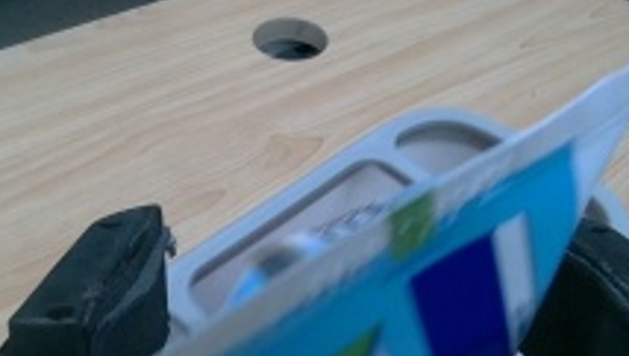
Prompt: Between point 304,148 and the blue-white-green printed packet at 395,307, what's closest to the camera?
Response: The blue-white-green printed packet at 395,307.

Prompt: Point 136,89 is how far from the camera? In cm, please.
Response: 37.5 cm.

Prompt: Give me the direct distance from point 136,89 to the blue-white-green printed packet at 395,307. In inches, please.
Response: 13.2 in.

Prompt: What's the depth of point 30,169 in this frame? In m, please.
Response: 0.324 m.

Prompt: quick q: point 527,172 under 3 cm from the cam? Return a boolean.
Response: False

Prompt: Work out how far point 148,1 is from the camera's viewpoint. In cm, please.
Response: 162.5 cm.

